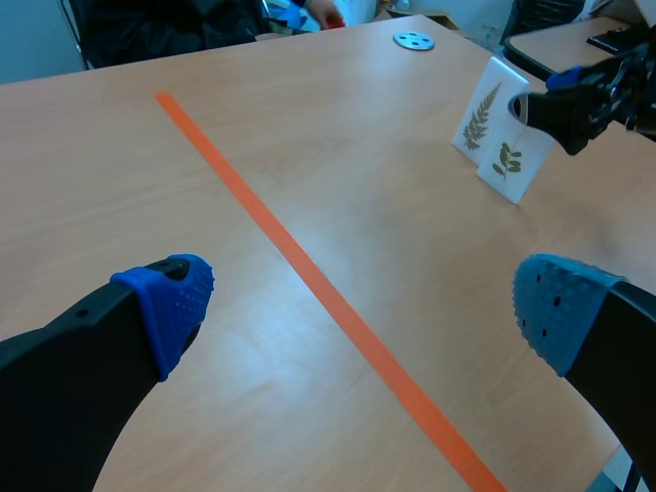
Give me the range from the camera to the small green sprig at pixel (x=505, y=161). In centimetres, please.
43.3
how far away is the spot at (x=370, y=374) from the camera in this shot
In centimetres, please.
30.2
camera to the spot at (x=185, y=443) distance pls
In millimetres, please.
257
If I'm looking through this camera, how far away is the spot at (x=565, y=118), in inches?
13.9
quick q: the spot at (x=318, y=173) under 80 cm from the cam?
yes
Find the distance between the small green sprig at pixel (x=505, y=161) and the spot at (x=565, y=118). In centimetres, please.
8.5
